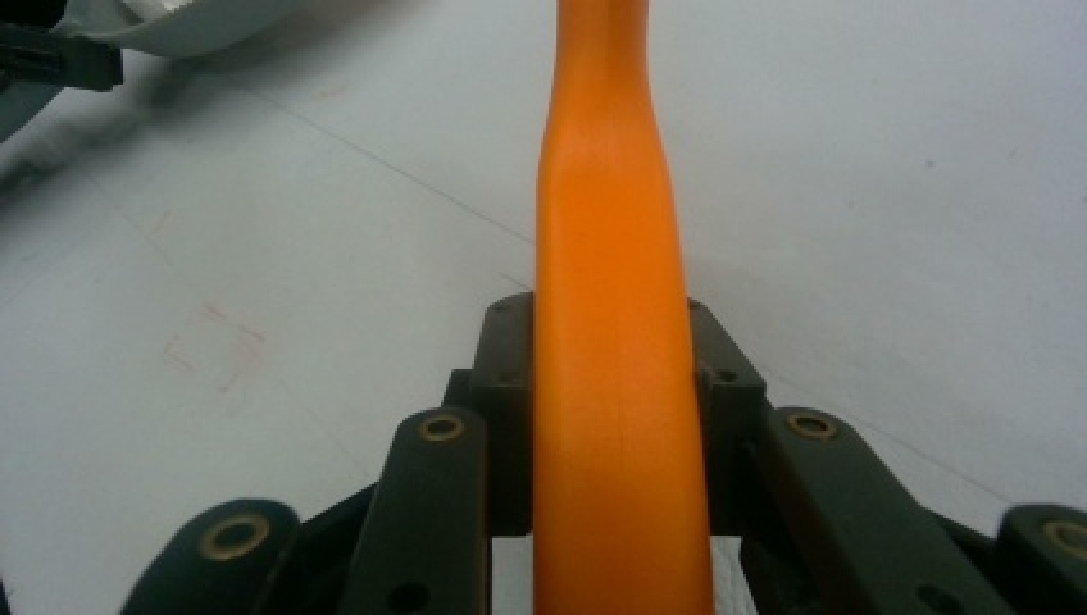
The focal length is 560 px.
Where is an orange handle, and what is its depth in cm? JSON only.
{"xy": [621, 526], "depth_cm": 7.1}
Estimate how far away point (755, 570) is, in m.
0.07
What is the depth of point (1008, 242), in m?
0.15
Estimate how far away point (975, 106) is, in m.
0.17
